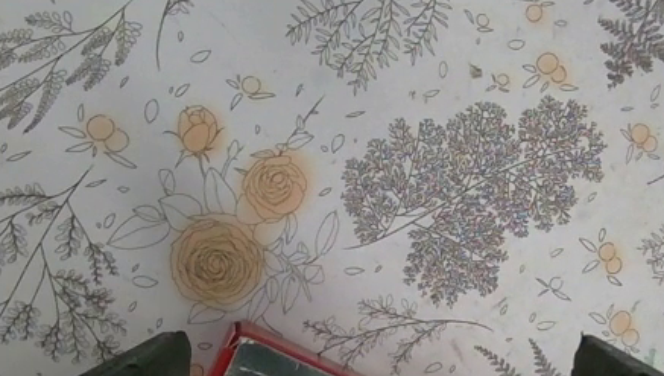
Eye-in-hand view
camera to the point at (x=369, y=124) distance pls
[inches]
The depth is 11.7 in.

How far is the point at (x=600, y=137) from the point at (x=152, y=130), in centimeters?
Straight line: 20.9 cm.

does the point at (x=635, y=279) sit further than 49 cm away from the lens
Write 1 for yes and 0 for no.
0

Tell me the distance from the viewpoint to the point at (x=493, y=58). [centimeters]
It's roughly 30.9 cm from the lens.

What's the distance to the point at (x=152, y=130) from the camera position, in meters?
0.284 m.

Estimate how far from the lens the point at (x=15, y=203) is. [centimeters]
It's roughly 27.4 cm from the lens.

